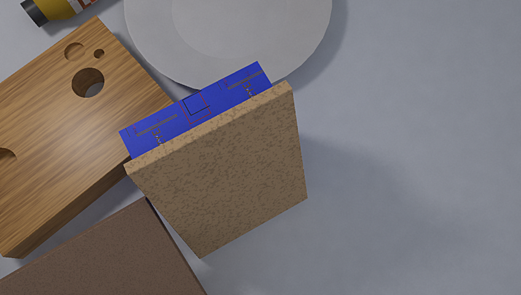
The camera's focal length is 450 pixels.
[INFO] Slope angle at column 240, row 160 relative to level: 73 degrees
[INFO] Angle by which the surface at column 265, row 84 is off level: 0 degrees
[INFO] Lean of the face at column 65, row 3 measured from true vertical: 27 degrees
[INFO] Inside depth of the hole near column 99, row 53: 8 millimetres
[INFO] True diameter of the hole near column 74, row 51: 22 millimetres
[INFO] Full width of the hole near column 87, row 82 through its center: 34 millimetres
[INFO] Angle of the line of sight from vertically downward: 17 degrees
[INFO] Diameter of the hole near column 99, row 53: 11 millimetres
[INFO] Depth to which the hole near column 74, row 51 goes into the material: 5 millimetres
